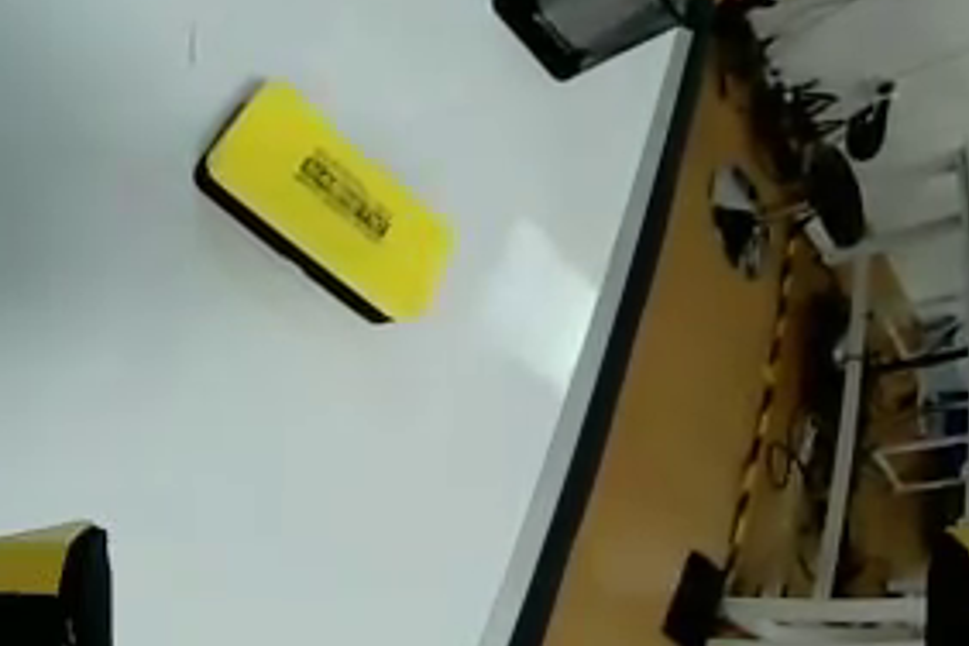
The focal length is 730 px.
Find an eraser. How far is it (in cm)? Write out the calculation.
Position in the image: (324, 201)
Endpoints: (223, 118), (434, 294)
Apparent size = sqrt((434 - 223)**2 + (294 - 118)**2) = 275 px
Actual size ~ 11.6 cm
Distance = focal length * actual size / apparent size = 730 * 11.6 / 275 = 30.8 cm
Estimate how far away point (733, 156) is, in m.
2.382
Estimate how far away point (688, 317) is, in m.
1.937
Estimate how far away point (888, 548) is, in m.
2.693
